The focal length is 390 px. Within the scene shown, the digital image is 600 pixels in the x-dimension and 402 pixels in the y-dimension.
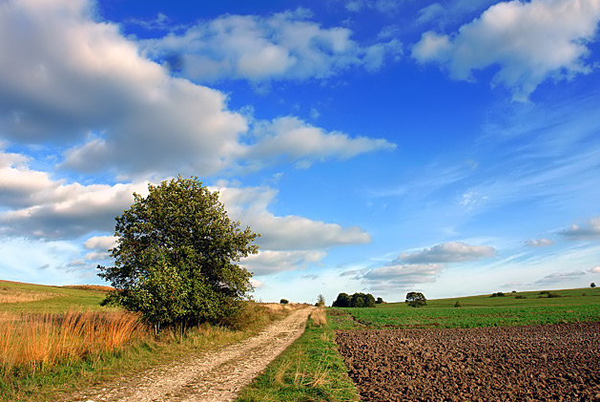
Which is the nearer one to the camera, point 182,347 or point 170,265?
point 182,347

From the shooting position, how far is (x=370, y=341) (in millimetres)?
23251

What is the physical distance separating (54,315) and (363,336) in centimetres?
1926

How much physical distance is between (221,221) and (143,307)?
6.51 m

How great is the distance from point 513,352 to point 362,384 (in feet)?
34.3

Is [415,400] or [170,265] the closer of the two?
[415,400]

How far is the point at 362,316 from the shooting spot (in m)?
57.7

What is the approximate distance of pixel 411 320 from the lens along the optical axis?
46.7 m

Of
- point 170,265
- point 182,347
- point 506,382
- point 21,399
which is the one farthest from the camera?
point 170,265

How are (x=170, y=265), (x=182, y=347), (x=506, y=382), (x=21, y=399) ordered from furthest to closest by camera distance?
(x=170, y=265) > (x=182, y=347) > (x=506, y=382) > (x=21, y=399)

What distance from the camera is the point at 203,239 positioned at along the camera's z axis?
22756 millimetres

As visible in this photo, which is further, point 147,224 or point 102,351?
point 147,224

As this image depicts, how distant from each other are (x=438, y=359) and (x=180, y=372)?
33.9ft

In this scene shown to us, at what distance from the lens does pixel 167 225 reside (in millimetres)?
21746

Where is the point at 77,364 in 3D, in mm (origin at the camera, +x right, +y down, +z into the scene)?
(-7036, 5181, 12057)

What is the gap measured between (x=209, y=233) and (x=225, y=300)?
4213 mm

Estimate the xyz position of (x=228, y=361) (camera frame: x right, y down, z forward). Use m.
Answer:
(-2.84, 6.38, 15.11)

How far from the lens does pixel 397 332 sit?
103 ft

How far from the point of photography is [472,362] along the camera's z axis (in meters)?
15.2

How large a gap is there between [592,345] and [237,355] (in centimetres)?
1883

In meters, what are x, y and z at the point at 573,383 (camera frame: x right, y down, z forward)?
(8.23, 5.50, 11.46)

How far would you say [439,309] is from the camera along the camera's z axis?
7789 centimetres

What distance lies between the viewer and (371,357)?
643 inches
